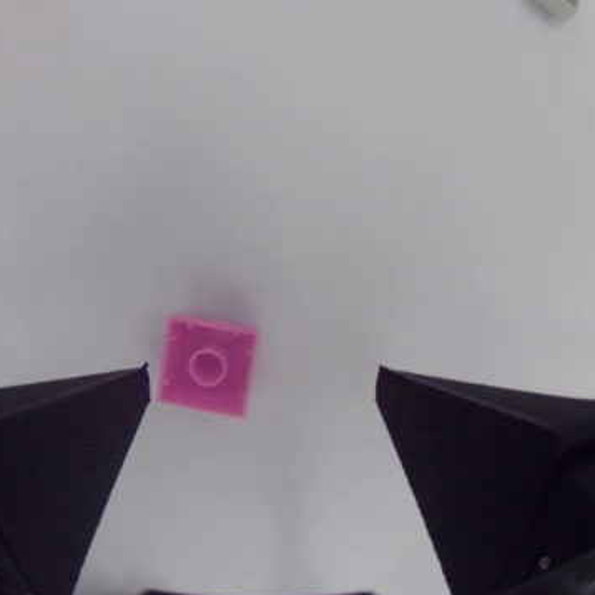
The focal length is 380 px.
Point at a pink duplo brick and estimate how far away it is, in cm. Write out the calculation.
Location: (210, 348)
Edge pixels: (165, 358), (250, 372)
Apparent size = sqrt((250 - 165)**2 + (372 - 358)**2) = 86 px
Actual size ~ 3.0 cm
Distance = focal length * actual size / apparent size = 380 * 3.0 / 86 = 13.3 cm
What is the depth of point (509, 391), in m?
0.06
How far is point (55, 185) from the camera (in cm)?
15.0
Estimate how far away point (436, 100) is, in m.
0.15
